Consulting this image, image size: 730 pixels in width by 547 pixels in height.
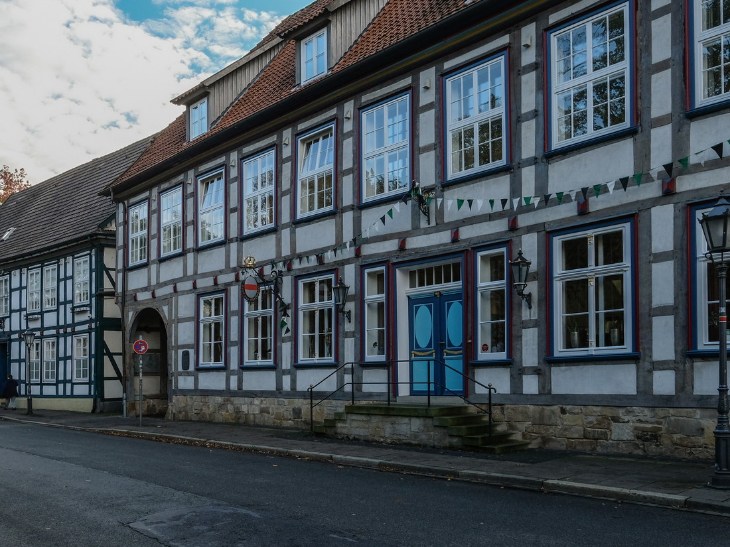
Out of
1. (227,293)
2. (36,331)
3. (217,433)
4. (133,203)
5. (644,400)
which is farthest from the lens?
(36,331)

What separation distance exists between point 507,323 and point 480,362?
0.93 m

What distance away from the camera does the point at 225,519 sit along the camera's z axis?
8.32 meters

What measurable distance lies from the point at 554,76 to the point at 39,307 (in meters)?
25.8

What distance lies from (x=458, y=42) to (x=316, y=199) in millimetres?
5211

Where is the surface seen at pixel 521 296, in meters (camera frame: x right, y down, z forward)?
(2.62, 0.39, 14.26)

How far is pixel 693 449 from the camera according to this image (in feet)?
39.3

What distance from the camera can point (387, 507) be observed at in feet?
29.7

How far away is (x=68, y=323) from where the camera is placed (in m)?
31.2

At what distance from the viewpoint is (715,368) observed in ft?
38.8

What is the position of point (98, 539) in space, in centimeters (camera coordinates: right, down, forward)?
(-243, 243, 748)

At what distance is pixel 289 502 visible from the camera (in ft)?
30.8

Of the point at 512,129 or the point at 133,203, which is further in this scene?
the point at 133,203

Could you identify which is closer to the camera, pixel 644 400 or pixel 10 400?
pixel 644 400

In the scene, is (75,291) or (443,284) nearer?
(443,284)

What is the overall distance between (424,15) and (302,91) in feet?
11.4

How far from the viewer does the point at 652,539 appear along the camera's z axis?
7547 mm

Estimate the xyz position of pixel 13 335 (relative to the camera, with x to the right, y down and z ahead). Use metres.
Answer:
(-15.04, 2.64, 34.81)

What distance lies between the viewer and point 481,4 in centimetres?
1478

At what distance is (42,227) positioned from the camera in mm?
35014

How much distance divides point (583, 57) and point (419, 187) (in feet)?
13.1

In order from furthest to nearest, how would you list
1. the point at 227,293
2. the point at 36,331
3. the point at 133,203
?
the point at 36,331 → the point at 133,203 → the point at 227,293

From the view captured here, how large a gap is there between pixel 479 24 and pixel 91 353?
20.1m
